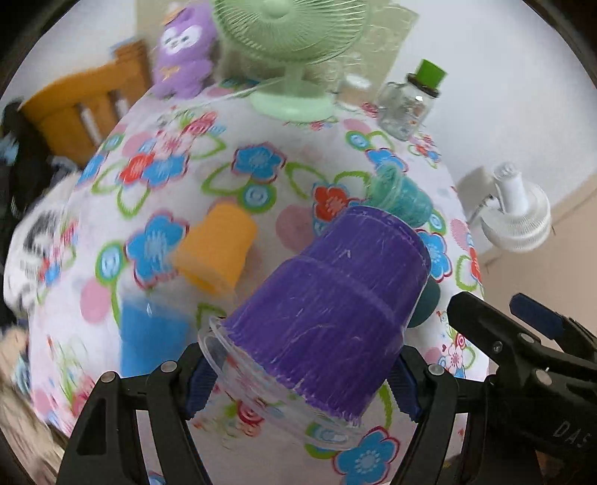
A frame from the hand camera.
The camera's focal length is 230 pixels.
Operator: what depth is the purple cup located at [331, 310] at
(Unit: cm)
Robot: 7.1 cm
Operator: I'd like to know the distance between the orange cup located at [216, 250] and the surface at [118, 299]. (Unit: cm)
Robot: 15.0 cm
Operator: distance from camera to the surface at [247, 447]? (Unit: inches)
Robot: 6.6 in
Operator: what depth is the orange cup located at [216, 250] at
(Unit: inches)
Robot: 6.9 in
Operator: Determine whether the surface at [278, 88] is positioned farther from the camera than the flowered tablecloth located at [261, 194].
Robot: yes
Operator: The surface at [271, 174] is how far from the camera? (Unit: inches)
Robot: 11.6 in
